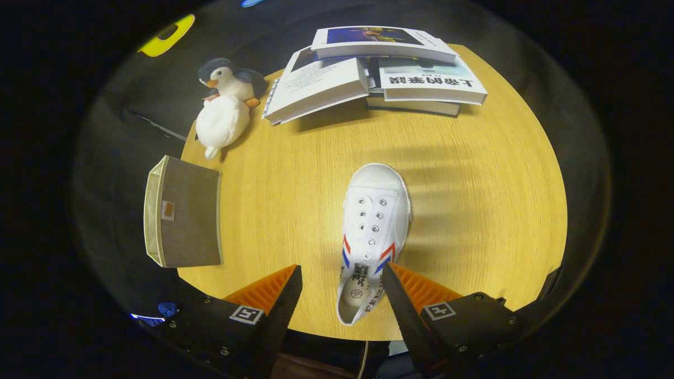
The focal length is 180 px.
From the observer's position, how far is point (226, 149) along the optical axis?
42.4cm

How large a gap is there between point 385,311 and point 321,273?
0.129 meters

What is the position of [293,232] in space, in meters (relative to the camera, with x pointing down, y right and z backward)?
(0.085, -0.076, -0.302)

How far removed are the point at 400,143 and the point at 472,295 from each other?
254mm

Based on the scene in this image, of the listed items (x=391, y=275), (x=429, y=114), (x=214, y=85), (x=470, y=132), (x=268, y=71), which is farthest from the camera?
(x=268, y=71)

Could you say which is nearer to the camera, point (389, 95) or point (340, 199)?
point (389, 95)

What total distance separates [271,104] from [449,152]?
0.301 m

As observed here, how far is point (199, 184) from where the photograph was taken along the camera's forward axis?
34.0 centimetres

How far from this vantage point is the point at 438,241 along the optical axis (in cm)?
21.9

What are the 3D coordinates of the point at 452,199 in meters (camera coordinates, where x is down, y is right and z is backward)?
(0.015, 0.164, -0.224)

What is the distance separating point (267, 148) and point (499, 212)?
44.8cm

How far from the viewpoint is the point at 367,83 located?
0.732 ft

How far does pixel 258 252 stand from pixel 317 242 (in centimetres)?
14.0

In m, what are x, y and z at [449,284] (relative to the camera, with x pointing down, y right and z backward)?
(0.158, 0.165, -0.196)

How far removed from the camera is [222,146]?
0.382 meters

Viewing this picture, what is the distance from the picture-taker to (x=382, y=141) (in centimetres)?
27.8

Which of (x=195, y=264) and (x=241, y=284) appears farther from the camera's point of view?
(x=241, y=284)

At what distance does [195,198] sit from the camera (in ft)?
1.053

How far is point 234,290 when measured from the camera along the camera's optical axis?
12.99 inches

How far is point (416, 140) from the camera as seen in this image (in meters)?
0.259

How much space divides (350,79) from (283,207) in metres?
0.261

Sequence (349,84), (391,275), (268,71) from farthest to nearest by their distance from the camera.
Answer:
1. (268,71)
2. (349,84)
3. (391,275)

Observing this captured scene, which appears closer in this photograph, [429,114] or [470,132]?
[470,132]
